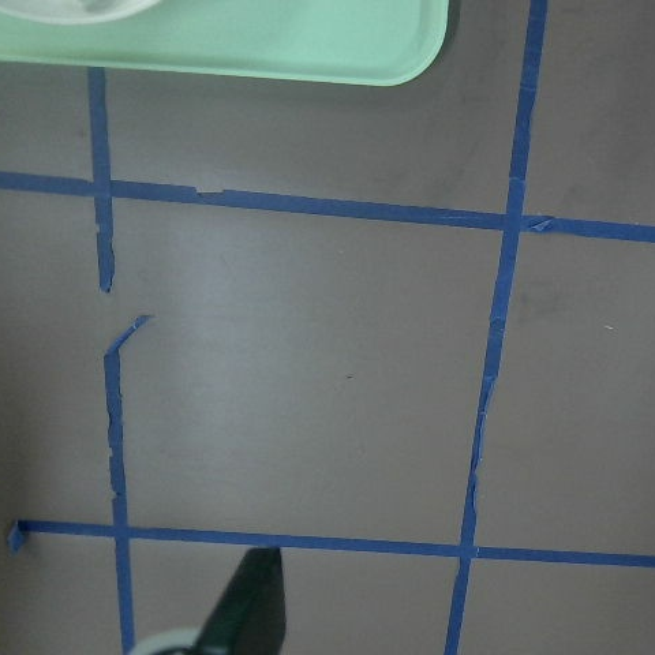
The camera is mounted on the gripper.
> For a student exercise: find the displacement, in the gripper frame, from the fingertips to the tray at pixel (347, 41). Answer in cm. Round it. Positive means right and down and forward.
-6, -20, 21
